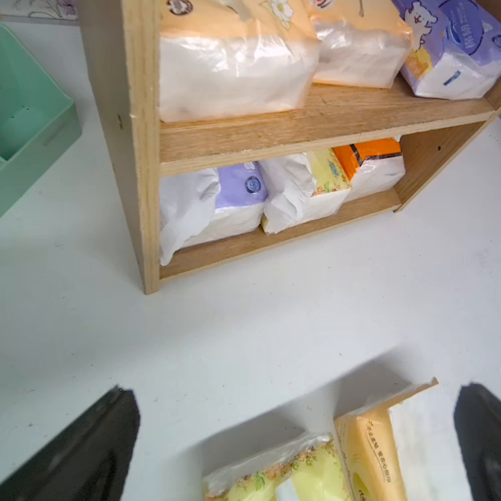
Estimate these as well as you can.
tool tip to the purple pack near x=467, y=49 along axis (cm): 21.6
the purple pack near x=467, y=49 side relative to gripper (left/right): right
Hand cam up/down from the tool axis for the purple pack near x=467, y=49: up
